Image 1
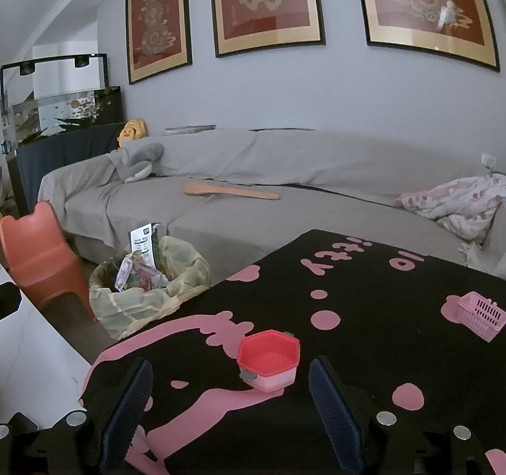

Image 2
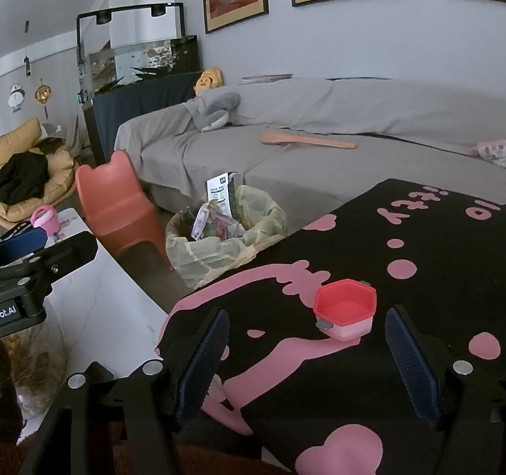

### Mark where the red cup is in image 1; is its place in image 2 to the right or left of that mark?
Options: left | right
right

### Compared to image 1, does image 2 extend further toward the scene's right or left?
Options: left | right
left

